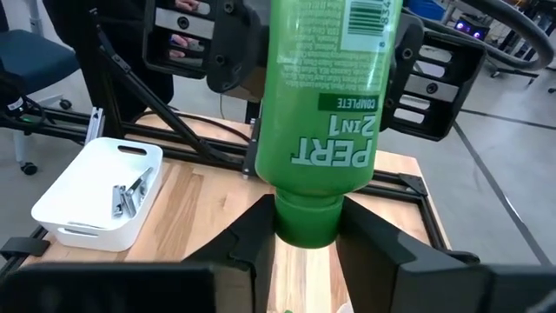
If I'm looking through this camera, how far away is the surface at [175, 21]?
Roughly 0.153 metres
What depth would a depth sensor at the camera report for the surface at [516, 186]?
Roughly 2.293 metres
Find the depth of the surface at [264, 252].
Roughly 0.075 metres
